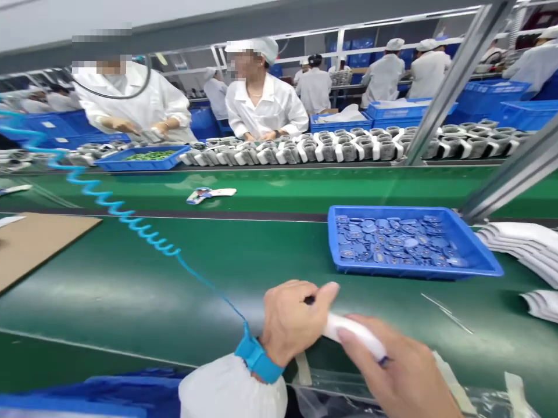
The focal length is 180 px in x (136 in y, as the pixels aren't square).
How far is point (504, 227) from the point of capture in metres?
0.333

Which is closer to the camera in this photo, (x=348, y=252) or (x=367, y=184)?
(x=348, y=252)

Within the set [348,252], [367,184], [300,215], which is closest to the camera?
[348,252]

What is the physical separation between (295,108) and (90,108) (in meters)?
1.042

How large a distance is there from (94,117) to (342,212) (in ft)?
4.483

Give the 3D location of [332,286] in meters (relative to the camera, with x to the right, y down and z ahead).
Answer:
(0.075, 0.146, 0.256)

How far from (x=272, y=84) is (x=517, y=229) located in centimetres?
117.6

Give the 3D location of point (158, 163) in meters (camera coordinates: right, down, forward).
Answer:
(-0.536, -0.269, 0.818)

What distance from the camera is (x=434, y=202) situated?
2.583 ft

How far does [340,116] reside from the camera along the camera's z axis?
173.4 cm

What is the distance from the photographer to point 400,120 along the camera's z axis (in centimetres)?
159.5

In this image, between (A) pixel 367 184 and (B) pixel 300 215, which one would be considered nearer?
(B) pixel 300 215

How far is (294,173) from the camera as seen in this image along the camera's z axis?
809mm

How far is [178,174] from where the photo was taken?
2.909ft

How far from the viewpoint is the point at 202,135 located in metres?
2.925

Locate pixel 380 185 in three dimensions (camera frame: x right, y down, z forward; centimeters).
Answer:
(44.2, -13.5, 77.3)

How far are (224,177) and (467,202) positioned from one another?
2.815 ft

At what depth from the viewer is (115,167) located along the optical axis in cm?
84.8

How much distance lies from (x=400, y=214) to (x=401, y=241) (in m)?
0.093

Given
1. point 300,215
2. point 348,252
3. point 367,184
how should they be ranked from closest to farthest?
point 348,252, point 300,215, point 367,184

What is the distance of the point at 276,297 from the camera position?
0.242 meters

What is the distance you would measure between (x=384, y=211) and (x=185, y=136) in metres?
1.256
